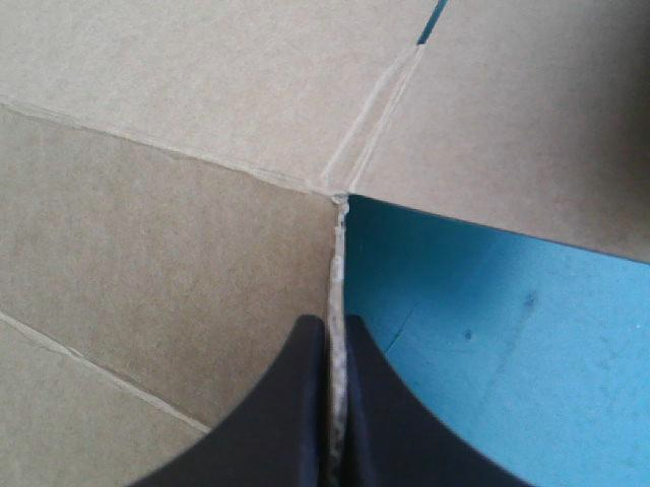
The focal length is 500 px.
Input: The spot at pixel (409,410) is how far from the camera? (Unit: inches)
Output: 3.1 in
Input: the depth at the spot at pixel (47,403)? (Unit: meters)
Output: 0.276 m
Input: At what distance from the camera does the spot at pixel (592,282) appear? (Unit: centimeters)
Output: 25.9 cm
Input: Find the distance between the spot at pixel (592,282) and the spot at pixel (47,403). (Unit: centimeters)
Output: 29.7 cm
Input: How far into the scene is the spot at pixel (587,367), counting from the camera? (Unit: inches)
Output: 9.8 in
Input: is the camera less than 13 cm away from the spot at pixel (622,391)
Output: no
